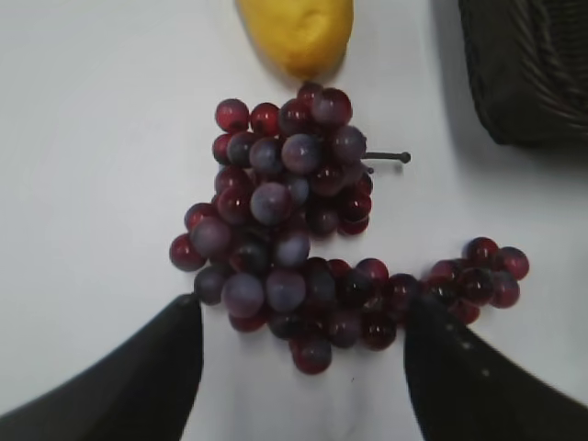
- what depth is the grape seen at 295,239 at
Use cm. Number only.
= 19.0
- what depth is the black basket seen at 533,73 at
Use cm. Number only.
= 18.5
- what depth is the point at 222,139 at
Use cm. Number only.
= 22.2
